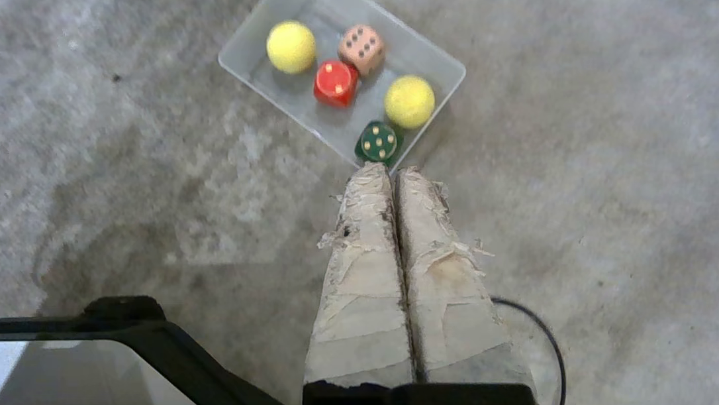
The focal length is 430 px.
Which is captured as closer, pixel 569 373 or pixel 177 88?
pixel 569 373

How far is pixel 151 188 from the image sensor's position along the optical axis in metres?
0.601

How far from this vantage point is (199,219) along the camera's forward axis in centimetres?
59.5

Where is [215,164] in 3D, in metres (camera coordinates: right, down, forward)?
(-0.205, -0.053, 0.599)

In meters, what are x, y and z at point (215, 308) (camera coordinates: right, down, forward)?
(-0.201, 0.147, 0.585)

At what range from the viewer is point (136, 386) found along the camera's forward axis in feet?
1.111

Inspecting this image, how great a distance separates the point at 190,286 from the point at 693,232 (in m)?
0.692

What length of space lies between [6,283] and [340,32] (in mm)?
601

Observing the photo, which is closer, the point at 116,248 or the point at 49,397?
the point at 49,397

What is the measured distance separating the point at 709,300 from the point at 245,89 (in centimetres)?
70.0

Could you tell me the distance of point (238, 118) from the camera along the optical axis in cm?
60.2

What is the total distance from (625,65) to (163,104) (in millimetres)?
649

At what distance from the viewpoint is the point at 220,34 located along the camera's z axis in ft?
2.009

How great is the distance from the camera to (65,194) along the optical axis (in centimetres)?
60.7

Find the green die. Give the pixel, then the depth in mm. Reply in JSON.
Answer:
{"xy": [379, 142], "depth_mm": 536}

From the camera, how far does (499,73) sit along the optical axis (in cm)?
59.0

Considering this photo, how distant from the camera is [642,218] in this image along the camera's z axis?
574 millimetres

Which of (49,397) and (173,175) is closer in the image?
(49,397)
